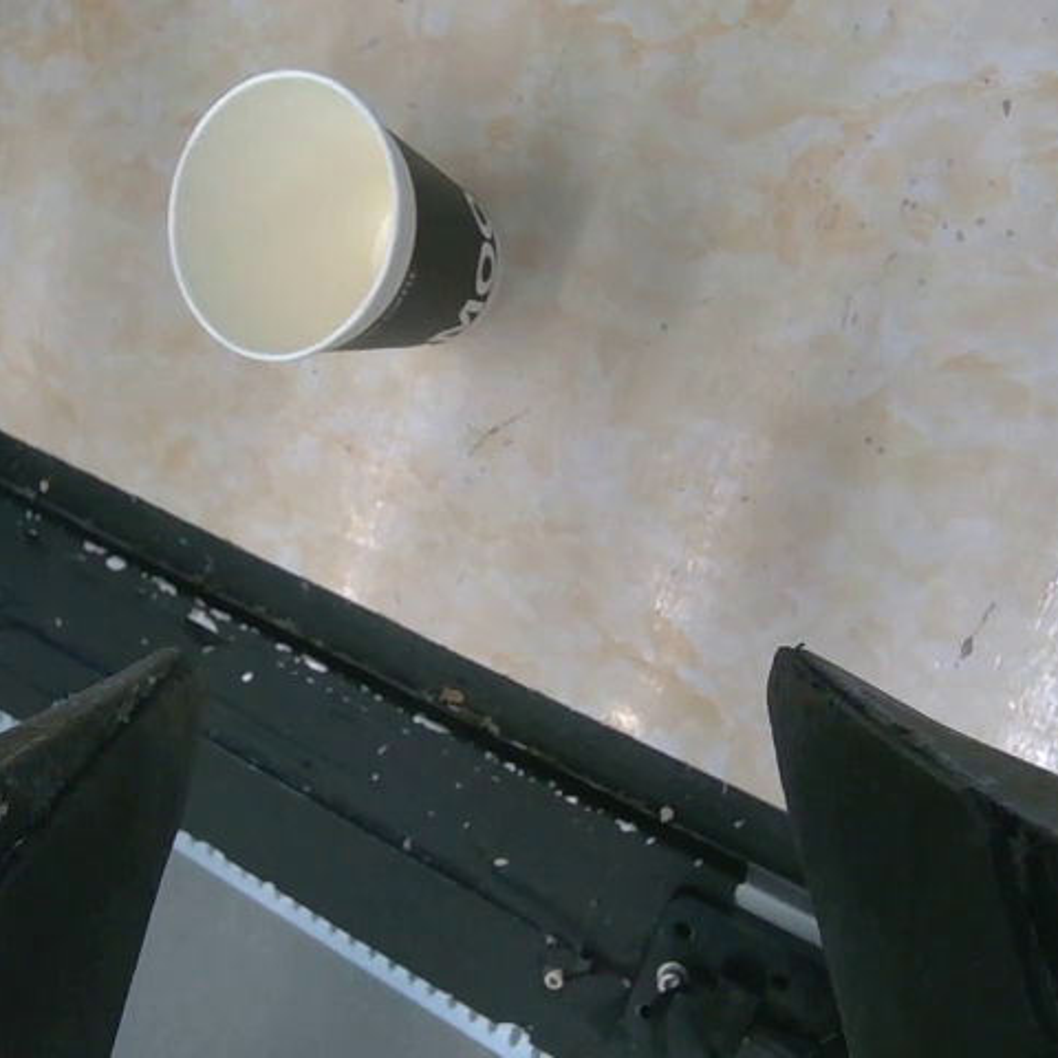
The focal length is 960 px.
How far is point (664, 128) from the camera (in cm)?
35.5
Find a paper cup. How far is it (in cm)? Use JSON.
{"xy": [331, 236], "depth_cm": 37.8}
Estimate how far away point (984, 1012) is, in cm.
8.4
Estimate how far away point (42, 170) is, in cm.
47.6
